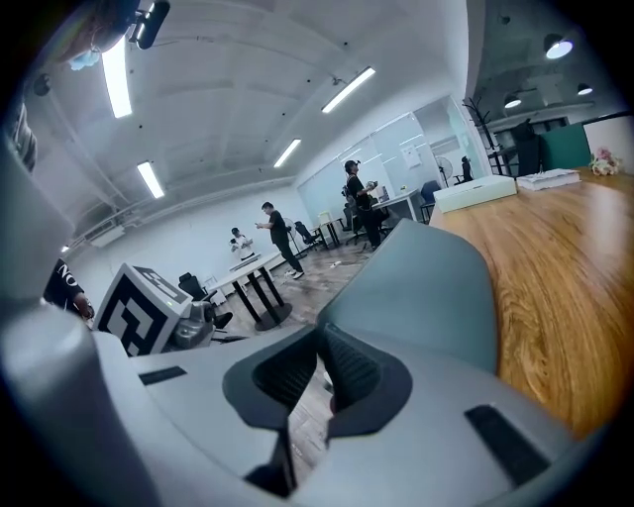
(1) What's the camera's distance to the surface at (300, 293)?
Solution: around 232.9 cm
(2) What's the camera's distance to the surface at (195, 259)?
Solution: around 342.4 cm
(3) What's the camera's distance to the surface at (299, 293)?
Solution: around 234.9 cm
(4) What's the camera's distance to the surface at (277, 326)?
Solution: around 168.0 cm
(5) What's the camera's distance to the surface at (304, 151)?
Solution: around 437.4 cm
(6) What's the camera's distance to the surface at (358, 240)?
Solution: around 394.4 cm
